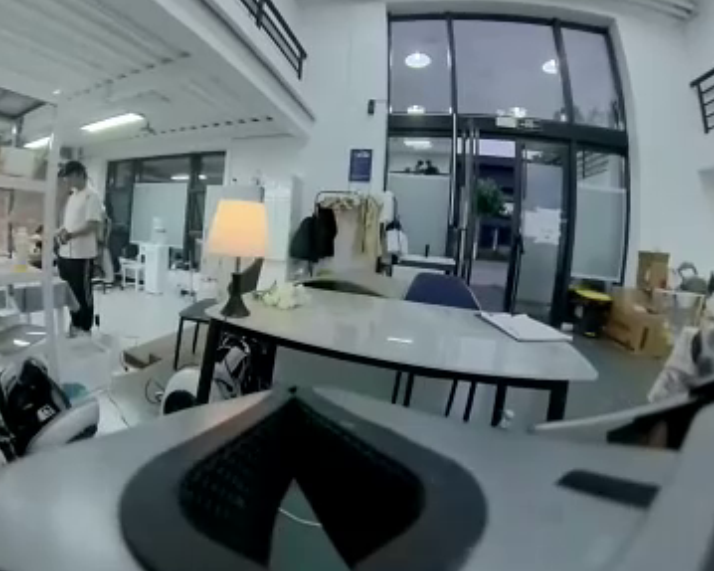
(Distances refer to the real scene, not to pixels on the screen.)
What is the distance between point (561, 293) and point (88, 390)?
495.2 centimetres

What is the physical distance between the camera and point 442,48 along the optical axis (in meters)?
3.56

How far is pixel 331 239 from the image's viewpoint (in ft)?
12.50

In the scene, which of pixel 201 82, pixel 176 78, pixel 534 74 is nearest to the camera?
pixel 176 78

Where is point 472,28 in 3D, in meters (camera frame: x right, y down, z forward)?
(1.899, -3.609, 3.459)

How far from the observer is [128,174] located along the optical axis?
4334 mm

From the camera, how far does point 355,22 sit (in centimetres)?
342.1

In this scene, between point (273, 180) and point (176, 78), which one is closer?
point (176, 78)

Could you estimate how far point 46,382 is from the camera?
0.87m

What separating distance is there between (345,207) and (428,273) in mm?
2203

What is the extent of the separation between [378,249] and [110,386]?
2960mm

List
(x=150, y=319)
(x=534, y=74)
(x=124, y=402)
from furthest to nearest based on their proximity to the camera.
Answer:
(x=534, y=74), (x=150, y=319), (x=124, y=402)

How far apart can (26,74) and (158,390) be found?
3553mm

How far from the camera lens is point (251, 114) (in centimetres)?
355.6

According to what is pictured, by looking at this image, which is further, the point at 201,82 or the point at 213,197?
the point at 213,197

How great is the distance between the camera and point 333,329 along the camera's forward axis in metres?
0.90

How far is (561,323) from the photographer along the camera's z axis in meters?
3.86

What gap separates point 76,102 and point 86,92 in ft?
0.84

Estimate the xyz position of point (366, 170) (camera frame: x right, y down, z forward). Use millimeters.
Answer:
(164, -1478, 3731)

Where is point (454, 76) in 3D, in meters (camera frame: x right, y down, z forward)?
(1.480, -2.801, 3.593)

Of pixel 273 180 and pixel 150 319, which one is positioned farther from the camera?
pixel 273 180

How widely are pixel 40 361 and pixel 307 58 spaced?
15.178ft

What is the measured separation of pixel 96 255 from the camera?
6.702 ft
